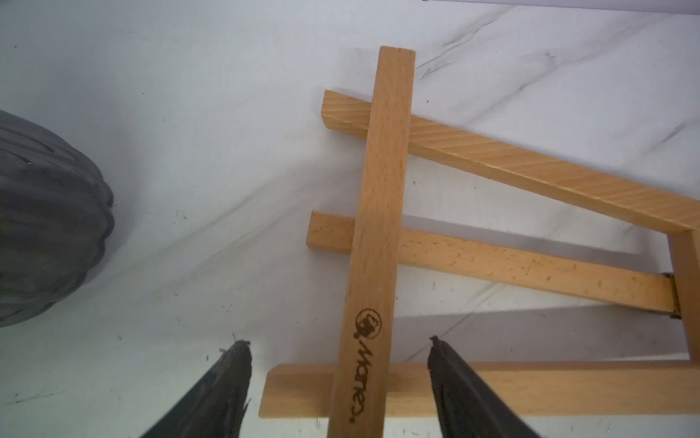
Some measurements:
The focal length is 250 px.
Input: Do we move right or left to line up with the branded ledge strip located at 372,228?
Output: Going by the photo, right.
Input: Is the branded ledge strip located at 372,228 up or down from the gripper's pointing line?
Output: It's up.
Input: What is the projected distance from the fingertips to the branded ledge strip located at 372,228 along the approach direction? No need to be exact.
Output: 3 centimeters along the approach axis.
